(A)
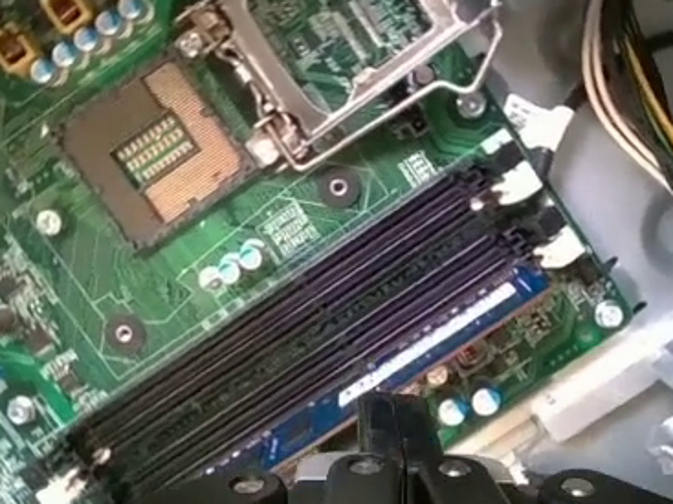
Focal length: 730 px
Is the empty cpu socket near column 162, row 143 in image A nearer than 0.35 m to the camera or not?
yep

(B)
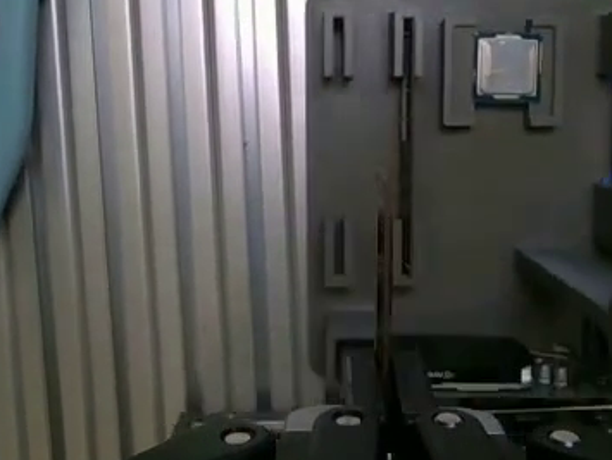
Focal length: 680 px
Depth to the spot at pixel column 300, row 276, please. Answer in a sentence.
I'd say 0.387 m.

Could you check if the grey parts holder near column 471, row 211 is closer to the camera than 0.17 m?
nope

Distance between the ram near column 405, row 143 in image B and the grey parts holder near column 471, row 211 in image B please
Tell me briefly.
0.053 m or so.

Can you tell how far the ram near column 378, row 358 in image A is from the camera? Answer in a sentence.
It's about 0.205 m away.

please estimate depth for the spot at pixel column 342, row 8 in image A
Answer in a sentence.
I'd estimate 0.196 m.

